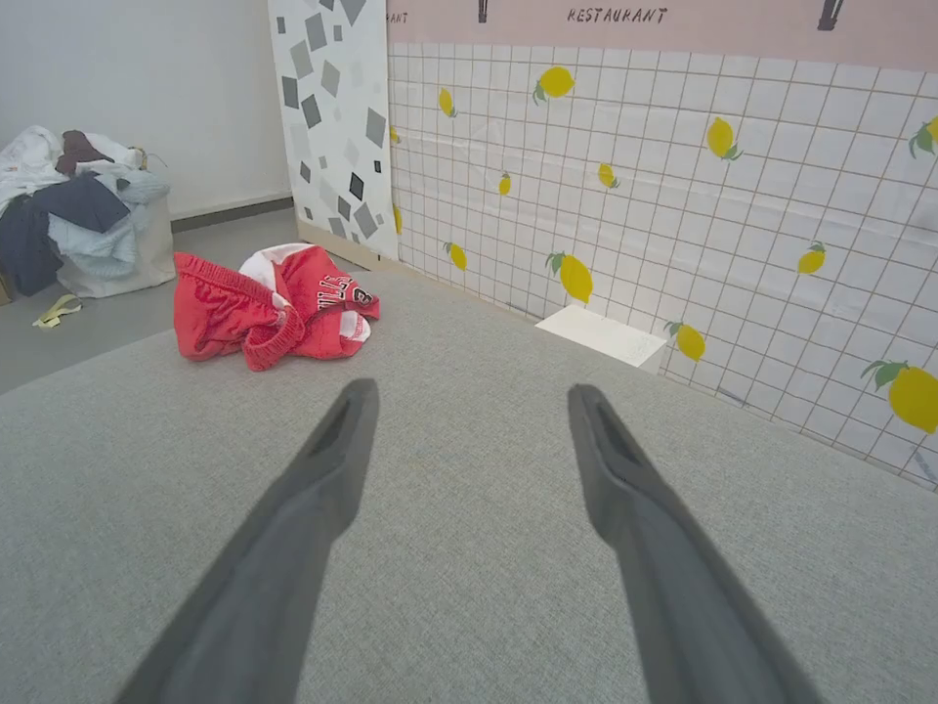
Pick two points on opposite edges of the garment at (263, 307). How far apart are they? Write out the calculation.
Actual span ~ 18.3 cm
Endpoints: (174, 314), (377, 300)
Span in the image = sqrt((377 - 174)**2 + (314 - 300)**2) = 203 px
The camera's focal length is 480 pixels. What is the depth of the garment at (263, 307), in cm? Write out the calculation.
Depth = focal length * actual span / span in the image = 480 * 18.3 / 203 = 43.3 cm
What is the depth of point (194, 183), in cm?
186.1
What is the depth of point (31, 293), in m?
1.319
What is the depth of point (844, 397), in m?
0.764
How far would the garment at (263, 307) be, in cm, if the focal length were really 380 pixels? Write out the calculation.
Depth = focal length * actual span / span in the image = 380 * 18.3 / 203 = 34.3 cm
